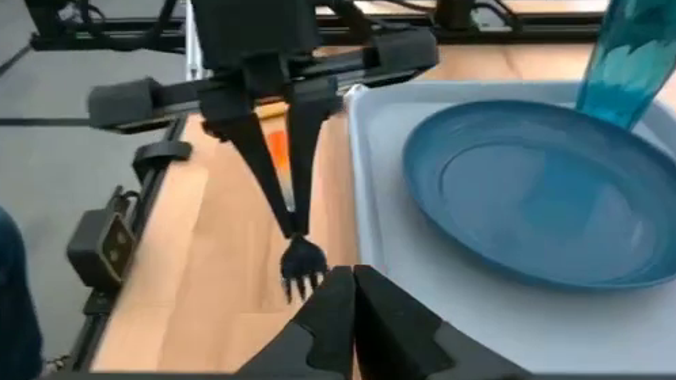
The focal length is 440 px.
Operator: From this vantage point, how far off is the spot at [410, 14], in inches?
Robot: 27.7 in.
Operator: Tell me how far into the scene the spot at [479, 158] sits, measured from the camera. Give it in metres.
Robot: The spot at [479, 158] sits about 0.460 m away.
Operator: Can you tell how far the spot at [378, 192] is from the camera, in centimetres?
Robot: The spot at [378, 192] sits about 41.9 cm away.
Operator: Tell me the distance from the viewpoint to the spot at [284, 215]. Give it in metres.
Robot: Its depth is about 0.244 m.
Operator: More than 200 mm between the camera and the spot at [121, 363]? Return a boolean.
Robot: True
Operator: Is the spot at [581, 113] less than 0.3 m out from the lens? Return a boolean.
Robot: False
